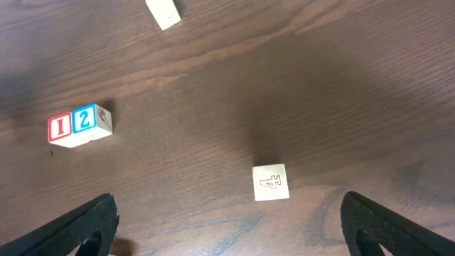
| lens-to-cube at column 81, row 125 distance | 25.4 cm. |
| width (the block at column 269, row 174) | 2.9 cm. |
| required jaw opening for the cube at column 81, row 125 | 4.0 cm. |
